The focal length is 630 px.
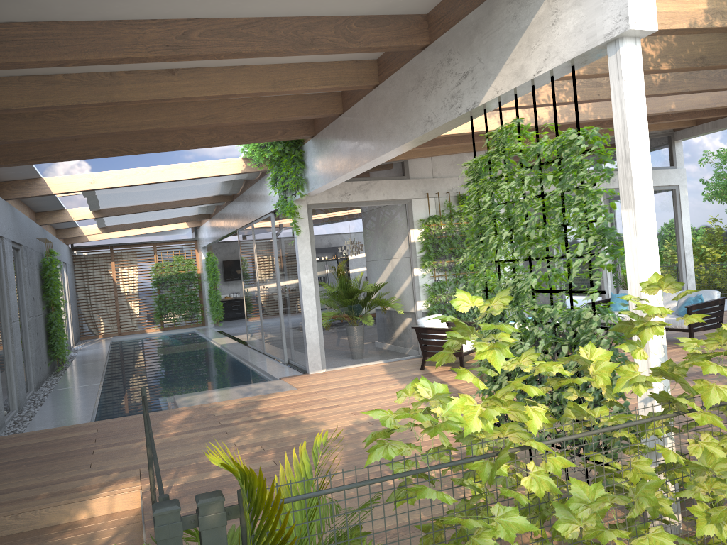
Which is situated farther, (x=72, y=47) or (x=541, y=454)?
(x=72, y=47)

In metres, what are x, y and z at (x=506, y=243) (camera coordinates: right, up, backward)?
(1.03, 0.21, -4.52)

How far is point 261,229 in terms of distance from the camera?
1219 cm

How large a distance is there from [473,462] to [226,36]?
3689mm

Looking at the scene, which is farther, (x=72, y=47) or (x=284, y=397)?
(x=284, y=397)

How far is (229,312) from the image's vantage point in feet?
78.2

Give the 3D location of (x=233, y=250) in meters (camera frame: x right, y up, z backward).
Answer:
(-5.05, 0.84, -24.53)

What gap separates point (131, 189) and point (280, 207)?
3275 millimetres

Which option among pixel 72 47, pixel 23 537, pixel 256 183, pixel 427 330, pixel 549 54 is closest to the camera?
pixel 549 54

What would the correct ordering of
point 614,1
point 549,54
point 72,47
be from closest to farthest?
point 614,1 < point 549,54 < point 72,47

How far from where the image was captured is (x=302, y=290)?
9.79 m

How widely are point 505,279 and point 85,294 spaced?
2007 centimetres

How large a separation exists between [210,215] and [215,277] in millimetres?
2385

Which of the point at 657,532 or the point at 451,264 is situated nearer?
the point at 657,532

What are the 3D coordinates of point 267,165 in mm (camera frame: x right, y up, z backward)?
(-1561, 1733, -10214)

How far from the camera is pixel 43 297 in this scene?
12244mm

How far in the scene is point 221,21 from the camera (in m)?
4.70

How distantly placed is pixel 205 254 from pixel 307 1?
1774 centimetres

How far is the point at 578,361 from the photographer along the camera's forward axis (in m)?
2.82

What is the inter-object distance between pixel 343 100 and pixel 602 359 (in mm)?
5277

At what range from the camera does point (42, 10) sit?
4112mm

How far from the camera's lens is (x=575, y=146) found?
3826mm

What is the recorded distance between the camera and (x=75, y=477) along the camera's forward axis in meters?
5.48
